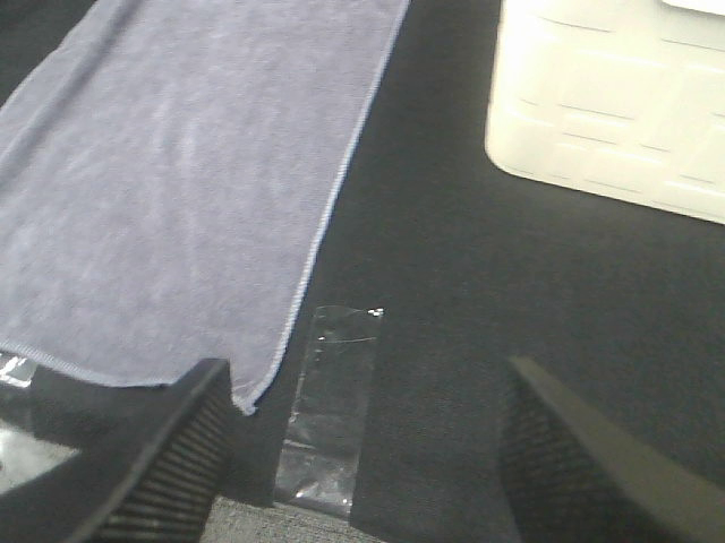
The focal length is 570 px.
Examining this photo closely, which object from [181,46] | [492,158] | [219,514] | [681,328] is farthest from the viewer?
[181,46]

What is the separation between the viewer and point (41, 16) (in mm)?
550

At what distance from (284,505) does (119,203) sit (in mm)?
250

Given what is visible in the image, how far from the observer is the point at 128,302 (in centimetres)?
38.0

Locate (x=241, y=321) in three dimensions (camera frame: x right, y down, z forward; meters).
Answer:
(-0.079, 0.046, 0.370)

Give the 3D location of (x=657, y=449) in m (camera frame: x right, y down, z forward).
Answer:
(0.167, 0.112, 0.323)

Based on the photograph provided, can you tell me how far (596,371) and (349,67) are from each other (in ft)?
1.057

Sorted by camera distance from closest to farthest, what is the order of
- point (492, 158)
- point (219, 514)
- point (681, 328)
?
1. point (219, 514)
2. point (681, 328)
3. point (492, 158)

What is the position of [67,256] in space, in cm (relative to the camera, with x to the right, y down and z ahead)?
(-20.7, 0.3, 40.0)

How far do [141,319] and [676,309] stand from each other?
348mm

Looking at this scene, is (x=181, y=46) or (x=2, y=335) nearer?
(x=2, y=335)

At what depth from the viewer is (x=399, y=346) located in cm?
35.9

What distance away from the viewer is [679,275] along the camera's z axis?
1.260 feet

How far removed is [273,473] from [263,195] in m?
0.200

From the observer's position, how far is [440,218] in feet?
1.352

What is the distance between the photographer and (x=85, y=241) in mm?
406

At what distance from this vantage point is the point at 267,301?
0.378 metres

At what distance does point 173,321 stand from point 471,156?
0.826 ft

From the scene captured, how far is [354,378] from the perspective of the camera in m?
0.348

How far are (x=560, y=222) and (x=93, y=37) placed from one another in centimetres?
44.7

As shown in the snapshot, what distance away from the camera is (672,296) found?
0.375 m

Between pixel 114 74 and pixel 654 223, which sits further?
pixel 114 74
